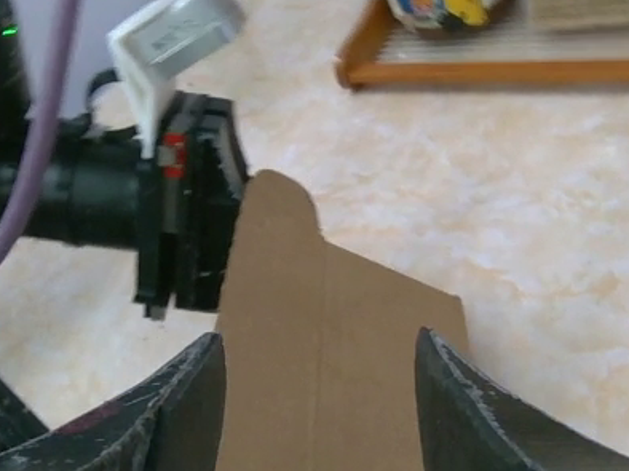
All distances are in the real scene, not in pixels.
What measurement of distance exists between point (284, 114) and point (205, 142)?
0.360 m

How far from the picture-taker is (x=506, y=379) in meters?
0.362

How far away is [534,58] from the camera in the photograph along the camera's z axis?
0.528 meters

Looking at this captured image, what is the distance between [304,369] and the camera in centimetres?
26.3

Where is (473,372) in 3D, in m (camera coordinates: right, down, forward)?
(0.030, 0.026, 0.115)

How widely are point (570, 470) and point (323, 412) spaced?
0.193 metres

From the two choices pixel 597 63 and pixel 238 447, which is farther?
pixel 597 63

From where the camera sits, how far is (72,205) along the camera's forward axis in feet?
0.958

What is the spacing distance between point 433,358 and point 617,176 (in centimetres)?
35.7

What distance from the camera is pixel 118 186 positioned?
0.959 feet

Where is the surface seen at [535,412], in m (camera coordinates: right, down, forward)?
(0.034, 0.027, 0.094)

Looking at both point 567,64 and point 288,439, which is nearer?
point 288,439

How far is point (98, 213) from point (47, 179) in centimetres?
2.7

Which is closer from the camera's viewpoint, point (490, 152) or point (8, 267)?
point (490, 152)

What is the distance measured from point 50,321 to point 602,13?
0.534m

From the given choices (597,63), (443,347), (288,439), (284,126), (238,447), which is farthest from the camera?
(284,126)

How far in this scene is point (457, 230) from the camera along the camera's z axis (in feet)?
1.470

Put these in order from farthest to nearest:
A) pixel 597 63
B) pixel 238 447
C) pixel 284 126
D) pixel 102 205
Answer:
pixel 284 126 → pixel 597 63 → pixel 102 205 → pixel 238 447

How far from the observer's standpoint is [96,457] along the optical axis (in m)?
0.076

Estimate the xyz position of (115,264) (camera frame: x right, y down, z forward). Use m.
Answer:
(-0.183, 0.027, 0.583)

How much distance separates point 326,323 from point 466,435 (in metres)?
0.201

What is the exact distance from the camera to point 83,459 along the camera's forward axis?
0.076m

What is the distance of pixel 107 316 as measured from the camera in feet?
1.771
